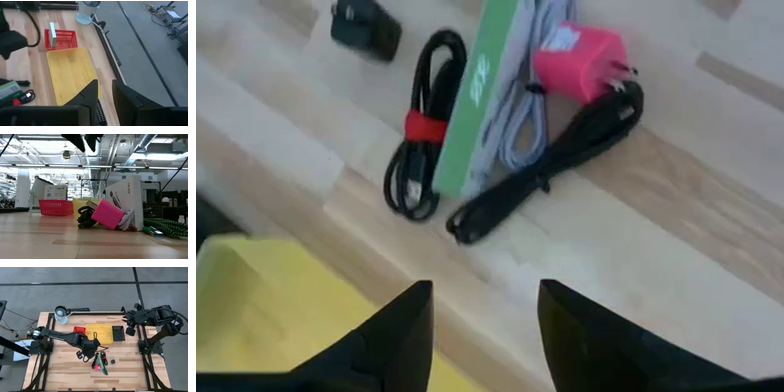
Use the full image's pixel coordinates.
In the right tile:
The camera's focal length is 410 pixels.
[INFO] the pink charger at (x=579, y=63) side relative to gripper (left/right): right
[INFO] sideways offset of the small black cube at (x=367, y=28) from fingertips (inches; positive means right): -3
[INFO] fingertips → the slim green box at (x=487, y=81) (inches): 5
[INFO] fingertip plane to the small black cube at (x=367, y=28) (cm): 19
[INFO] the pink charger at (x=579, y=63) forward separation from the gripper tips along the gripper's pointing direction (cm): 14
